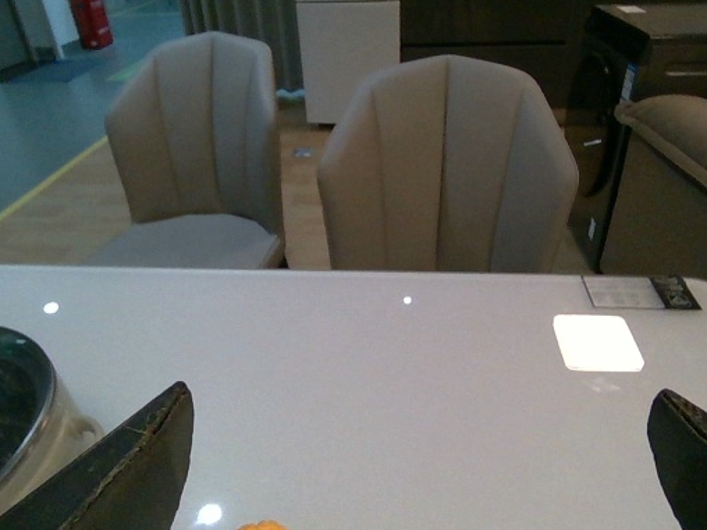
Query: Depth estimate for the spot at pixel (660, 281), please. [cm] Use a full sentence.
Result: The spot at pixel (660, 281) has a depth from the camera of 74.2 cm.
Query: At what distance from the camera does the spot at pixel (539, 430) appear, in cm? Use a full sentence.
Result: The range from the camera to the spot at pixel (539, 430) is 54.7 cm.
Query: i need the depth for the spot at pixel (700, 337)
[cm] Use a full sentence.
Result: Seen from the camera, the spot at pixel (700, 337) lies at a depth of 65.8 cm.
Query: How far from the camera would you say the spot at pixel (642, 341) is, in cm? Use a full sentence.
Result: The camera sees the spot at pixel (642, 341) at a depth of 65.6 cm.
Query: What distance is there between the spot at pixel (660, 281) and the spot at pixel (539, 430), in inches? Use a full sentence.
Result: The distance of the spot at pixel (660, 281) from the spot at pixel (539, 430) is about 13.3 in.
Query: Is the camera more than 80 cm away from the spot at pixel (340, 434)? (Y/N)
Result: N
